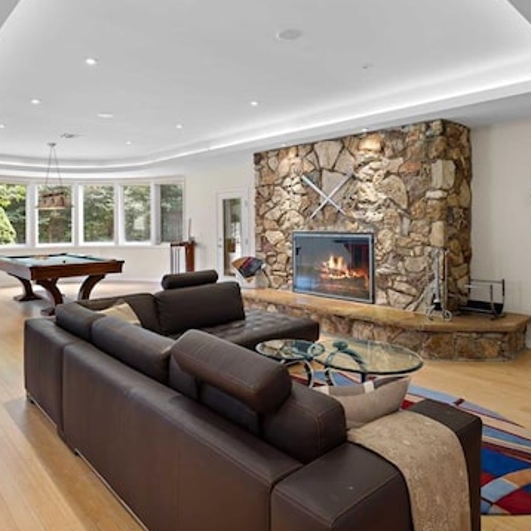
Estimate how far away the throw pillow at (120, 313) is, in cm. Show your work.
Opposite edges: (100, 310), (141, 323)
Physical span ~ 33.4 cm
Span in pixels = sqrt((141 - 100)**2 + (323 - 310)**2) = 43 px
Focal length ~ 450 px
Depth = focal length * physical span / span in pixels = 450 * 33.4 / 43 = 349.5 cm
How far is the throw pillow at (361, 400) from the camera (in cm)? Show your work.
Opposite edges: (316, 390), (409, 378)
Physical span ~ 36.7 cm
Span in pixels = sqrt((409 - 316)**2 + (390 - 378)**2) = 94 px
Depth = focal length * physical span / span in pixels = 450 * 36.7 / 94 = 175.7 cm
